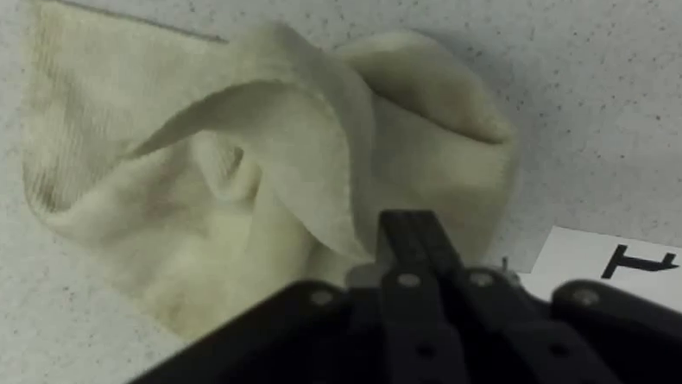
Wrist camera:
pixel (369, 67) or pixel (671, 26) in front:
pixel (369, 67)
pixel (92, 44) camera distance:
226 millimeters
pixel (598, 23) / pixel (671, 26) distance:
34 millimeters
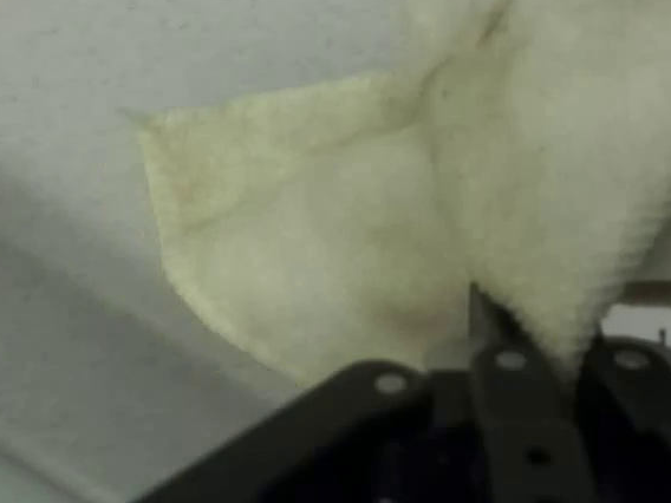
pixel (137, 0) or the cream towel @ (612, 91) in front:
the cream towel @ (612, 91)
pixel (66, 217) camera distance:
459 millimeters
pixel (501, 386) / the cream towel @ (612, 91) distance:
55 millimeters
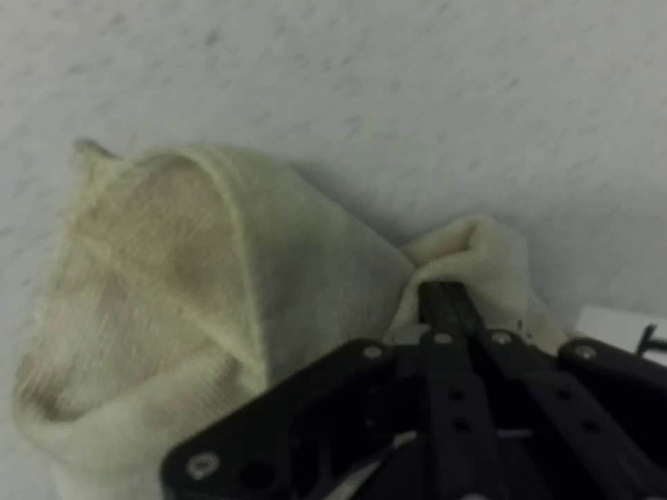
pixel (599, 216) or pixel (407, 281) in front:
pixel (407, 281)
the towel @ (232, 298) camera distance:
156 millimeters
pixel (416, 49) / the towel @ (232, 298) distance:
95 millimeters
